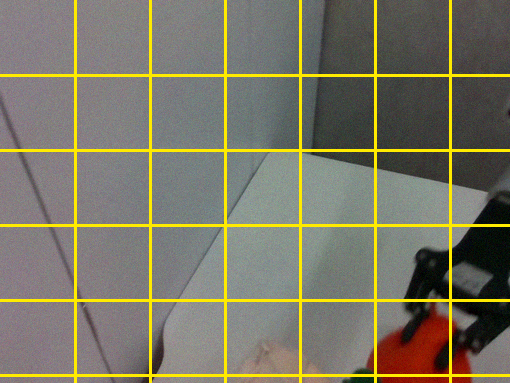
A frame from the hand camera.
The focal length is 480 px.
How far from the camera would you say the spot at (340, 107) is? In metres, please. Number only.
1.111
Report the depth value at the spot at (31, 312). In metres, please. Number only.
0.357
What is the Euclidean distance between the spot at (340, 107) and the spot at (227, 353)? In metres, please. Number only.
0.714
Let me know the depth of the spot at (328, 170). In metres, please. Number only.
0.783
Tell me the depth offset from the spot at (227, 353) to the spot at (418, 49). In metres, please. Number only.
0.416
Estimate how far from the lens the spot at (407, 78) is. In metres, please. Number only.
1.014
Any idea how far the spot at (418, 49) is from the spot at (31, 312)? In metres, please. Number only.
0.869
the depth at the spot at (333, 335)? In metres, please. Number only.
0.565
